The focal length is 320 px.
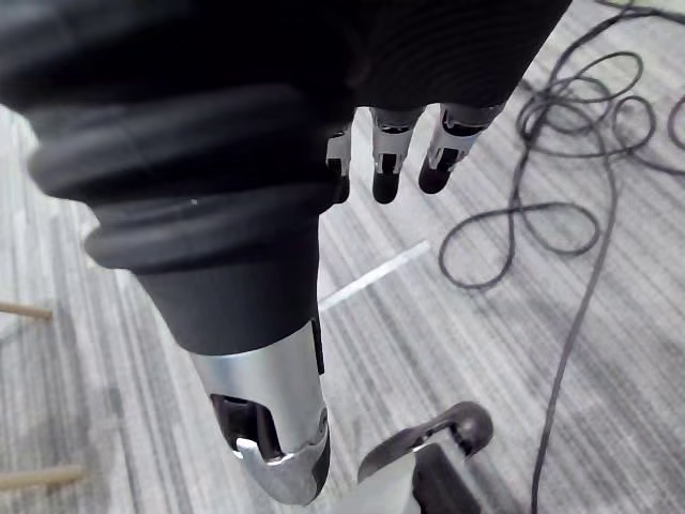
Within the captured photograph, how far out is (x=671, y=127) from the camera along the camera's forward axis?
454 mm

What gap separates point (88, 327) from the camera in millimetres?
696

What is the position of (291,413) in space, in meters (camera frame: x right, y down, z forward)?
(-0.009, 0.029, 0.064)

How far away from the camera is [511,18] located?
64 mm

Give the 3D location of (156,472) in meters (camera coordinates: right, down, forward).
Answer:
(-0.297, 0.340, 0.533)

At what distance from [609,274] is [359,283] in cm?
34.1

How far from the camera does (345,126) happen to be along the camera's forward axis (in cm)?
6.2

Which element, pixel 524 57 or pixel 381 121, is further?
pixel 381 121

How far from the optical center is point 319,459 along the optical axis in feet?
0.241

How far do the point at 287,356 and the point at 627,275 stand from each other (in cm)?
53.0

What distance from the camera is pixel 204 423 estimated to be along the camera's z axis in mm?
536

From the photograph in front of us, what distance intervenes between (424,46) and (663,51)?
0.709 m

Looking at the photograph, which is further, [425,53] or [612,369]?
[612,369]

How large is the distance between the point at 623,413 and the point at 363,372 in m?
0.319

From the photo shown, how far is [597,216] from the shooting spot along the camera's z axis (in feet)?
1.489

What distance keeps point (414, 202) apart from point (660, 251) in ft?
1.085

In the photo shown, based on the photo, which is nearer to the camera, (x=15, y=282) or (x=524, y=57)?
(x=524, y=57)

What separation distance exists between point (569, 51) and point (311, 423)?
733 mm

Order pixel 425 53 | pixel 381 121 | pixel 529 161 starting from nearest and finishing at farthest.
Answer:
1. pixel 425 53
2. pixel 381 121
3. pixel 529 161

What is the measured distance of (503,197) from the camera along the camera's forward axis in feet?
1.667

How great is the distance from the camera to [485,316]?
1.517 ft

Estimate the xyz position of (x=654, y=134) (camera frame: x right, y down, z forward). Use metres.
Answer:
(0.460, -0.193, 0.459)

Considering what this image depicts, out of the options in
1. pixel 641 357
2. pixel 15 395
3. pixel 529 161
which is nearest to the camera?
pixel 641 357
